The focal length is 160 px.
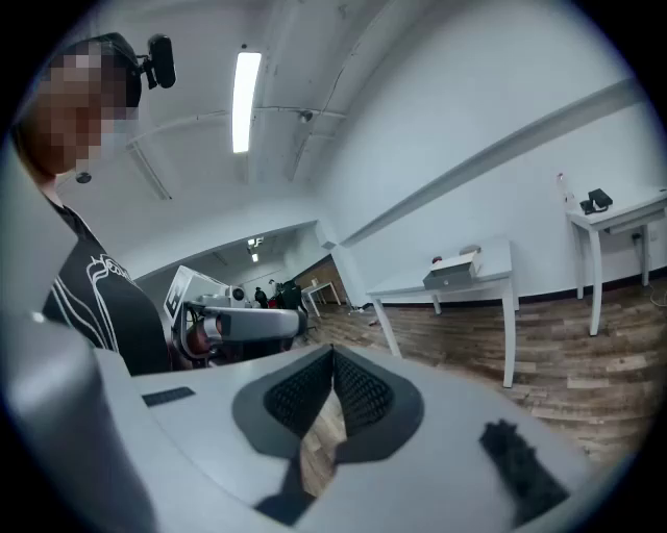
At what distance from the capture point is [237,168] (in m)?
2.21

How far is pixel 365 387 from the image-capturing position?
2.83 inches

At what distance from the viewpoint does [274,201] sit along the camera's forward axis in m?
2.72

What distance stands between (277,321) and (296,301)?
9.299ft

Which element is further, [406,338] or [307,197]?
[307,197]

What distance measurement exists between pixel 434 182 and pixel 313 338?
2897 mm

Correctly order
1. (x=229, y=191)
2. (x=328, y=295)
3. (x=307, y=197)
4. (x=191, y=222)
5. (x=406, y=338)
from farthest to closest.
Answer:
1. (x=328, y=295)
2. (x=307, y=197)
3. (x=229, y=191)
4. (x=191, y=222)
5. (x=406, y=338)

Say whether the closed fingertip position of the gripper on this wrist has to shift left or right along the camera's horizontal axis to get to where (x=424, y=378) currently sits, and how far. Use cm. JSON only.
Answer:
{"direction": "right", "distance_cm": 5.1}

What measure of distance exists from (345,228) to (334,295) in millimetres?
2192

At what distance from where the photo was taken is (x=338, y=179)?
241.9cm

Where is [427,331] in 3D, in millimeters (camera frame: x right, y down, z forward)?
(1036, 735, 1526)

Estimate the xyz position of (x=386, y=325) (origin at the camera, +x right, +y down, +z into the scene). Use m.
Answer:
(0.431, 0.500, 1.233)

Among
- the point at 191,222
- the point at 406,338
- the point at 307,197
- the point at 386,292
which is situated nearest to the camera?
the point at 386,292

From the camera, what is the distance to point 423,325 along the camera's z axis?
1692 mm

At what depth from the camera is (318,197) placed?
308.5cm

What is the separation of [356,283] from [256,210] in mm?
2334

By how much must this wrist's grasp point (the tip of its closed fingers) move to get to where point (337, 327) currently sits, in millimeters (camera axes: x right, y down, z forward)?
(55, 1087, 2672)

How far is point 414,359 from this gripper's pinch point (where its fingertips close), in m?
1.56

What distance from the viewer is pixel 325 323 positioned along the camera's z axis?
10.706 ft

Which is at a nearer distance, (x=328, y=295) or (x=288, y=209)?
(x=288, y=209)

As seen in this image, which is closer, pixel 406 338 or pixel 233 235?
pixel 406 338

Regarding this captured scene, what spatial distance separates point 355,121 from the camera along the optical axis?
5.470 feet

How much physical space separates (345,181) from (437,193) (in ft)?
4.56

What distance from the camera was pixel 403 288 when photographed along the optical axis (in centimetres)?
94.0

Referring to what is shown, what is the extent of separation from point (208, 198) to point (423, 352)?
3.76 metres

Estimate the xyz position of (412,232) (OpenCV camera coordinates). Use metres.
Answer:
(0.975, -0.414, 1.838)

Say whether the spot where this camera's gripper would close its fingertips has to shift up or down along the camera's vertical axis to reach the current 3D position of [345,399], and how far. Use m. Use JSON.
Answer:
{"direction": "down", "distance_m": 0.038}
